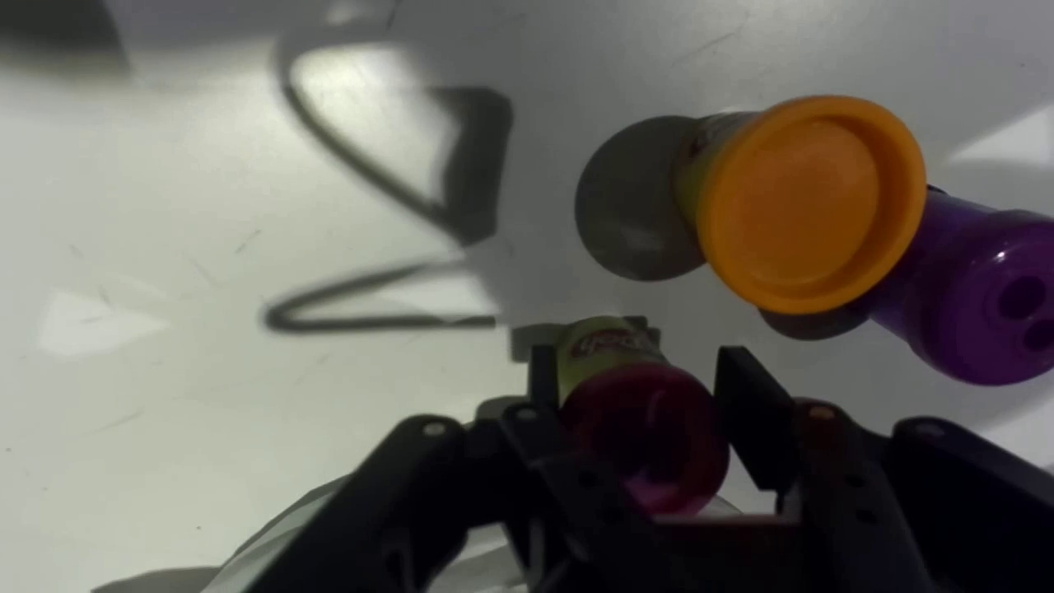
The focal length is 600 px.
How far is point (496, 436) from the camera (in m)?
0.125
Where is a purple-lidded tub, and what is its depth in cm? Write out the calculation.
Location: (964, 297)
Edge pixels: (947, 374), (988, 208)
Apparent span = sqrt((988 - 947)**2 + (374 - 208)**2) = 171 px
Real span ~ 4.4 cm
Distance from the camera = focal length * real span / apparent span = 600 * 4.4 / 171 = 15.4 cm
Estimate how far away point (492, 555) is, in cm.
17.2
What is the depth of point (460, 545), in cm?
11.9
